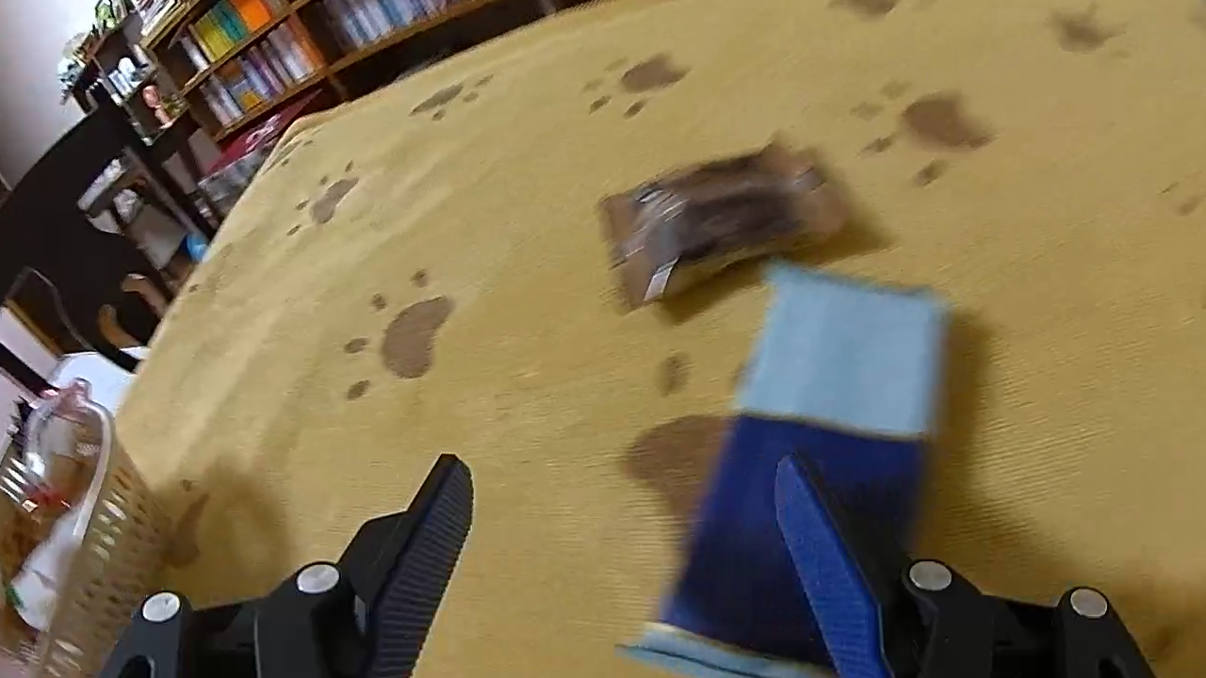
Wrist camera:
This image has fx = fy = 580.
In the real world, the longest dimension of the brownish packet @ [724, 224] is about 3.5 in.
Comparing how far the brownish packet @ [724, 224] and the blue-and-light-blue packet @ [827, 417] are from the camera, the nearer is the blue-and-light-blue packet.
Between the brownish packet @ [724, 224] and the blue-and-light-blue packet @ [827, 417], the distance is 3.0 in.
